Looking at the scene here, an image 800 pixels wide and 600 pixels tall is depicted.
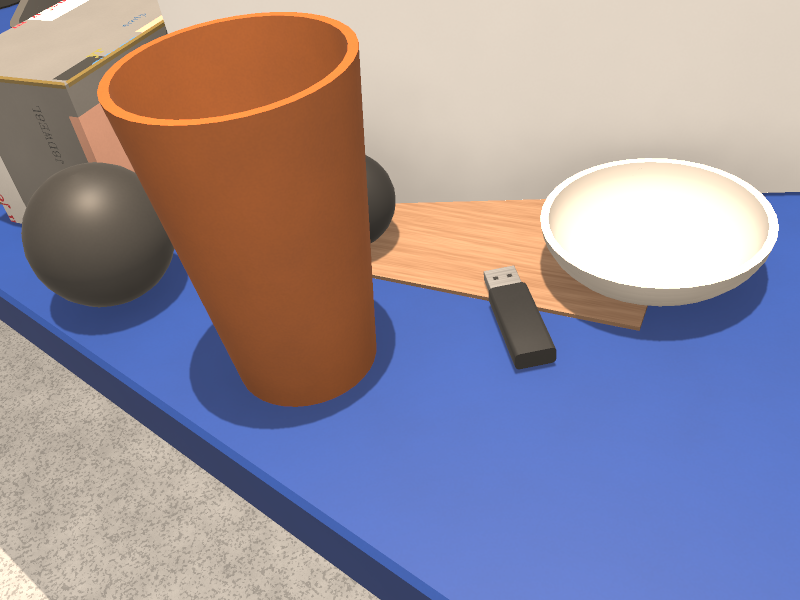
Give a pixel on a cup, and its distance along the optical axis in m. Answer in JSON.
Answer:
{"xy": [261, 189], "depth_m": 0.204}

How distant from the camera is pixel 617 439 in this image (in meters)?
0.241

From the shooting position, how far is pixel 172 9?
1.010 ft

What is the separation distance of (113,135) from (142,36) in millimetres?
44

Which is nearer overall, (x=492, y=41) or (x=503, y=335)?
(x=503, y=335)

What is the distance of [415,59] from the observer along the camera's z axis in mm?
308

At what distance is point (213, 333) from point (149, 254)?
3.8 cm

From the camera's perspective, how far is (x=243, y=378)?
0.890ft

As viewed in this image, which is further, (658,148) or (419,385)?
(658,148)

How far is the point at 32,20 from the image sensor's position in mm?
365

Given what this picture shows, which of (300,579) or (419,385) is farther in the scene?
(300,579)

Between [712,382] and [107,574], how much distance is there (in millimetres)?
1031

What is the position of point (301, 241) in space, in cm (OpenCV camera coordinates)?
(-2.7, -1.6, 21.9)

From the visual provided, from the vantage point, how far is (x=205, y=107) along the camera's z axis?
25.1 cm

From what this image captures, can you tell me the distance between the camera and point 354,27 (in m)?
0.303

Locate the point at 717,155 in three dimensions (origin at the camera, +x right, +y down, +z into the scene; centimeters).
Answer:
(12.8, -5.8, 31.8)

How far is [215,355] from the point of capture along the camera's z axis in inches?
11.53

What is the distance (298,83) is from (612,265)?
0.436ft

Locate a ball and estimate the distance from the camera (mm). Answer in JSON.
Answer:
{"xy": [95, 236], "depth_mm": 286}
